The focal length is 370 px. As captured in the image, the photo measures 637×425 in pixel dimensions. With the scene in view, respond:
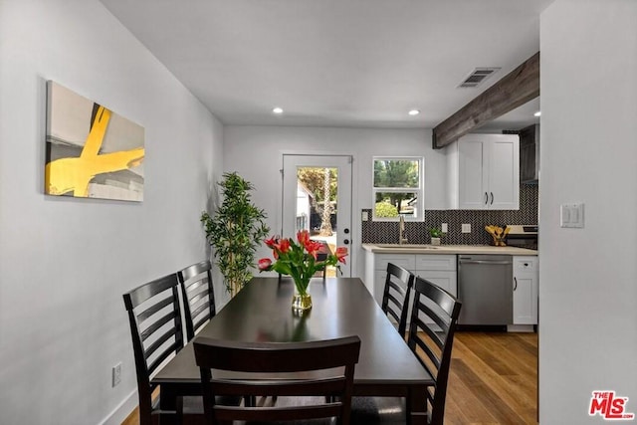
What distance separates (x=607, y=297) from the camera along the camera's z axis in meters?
1.59

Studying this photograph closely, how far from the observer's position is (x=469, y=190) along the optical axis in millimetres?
4422

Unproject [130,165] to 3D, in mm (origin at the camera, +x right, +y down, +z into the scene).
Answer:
(-1147, -286, 2258)

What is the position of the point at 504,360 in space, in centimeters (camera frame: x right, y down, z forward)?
(164, 131, 327)

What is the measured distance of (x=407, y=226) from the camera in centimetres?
482

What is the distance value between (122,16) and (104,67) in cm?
34

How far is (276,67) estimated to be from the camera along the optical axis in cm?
282

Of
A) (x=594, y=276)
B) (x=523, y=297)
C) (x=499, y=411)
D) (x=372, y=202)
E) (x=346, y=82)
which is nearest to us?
(x=594, y=276)

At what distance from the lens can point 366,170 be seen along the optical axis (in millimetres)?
4828

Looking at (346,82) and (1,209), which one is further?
(346,82)

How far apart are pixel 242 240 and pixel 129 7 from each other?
2506 millimetres

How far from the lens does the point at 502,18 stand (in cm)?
209

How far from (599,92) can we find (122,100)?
8.21 feet

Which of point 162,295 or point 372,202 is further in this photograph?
point 372,202

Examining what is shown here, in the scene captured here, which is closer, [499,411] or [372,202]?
[499,411]

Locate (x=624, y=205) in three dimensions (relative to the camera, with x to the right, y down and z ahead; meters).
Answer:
(1.25, -0.03, 1.51)

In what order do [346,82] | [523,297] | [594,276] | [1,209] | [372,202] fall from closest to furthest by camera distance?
1. [1,209]
2. [594,276]
3. [346,82]
4. [523,297]
5. [372,202]

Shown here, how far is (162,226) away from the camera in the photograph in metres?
2.85

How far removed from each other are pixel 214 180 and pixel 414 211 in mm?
2572

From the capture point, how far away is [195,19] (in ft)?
7.01

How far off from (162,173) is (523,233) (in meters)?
4.25

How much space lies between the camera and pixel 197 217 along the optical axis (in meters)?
3.76

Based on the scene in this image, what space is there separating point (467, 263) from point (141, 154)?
3377mm
